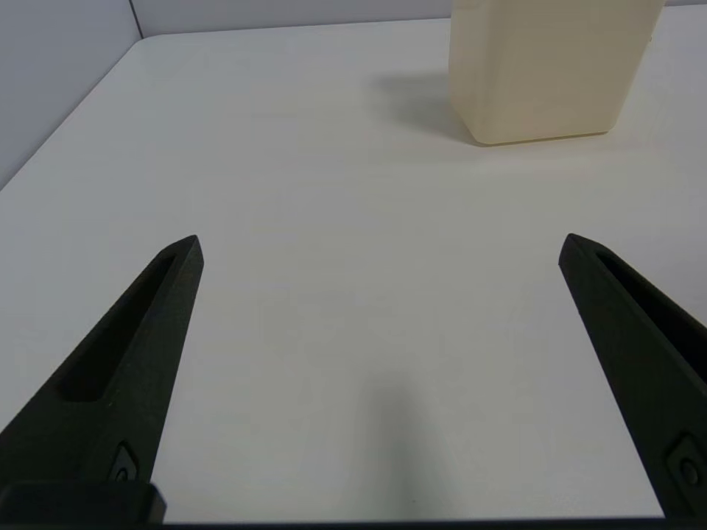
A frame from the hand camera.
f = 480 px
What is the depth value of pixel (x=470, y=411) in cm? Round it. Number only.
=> 20
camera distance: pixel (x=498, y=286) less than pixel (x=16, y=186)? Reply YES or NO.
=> YES
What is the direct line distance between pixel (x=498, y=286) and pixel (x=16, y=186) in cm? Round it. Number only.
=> 35
